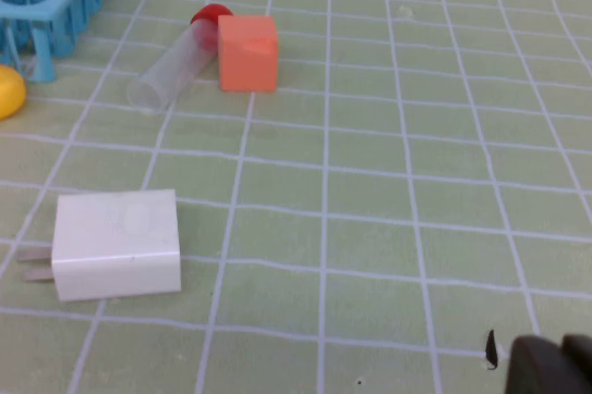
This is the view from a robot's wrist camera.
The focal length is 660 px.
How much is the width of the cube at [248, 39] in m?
Approx. 0.038 metres.

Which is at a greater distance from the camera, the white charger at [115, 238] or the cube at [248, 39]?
The cube.

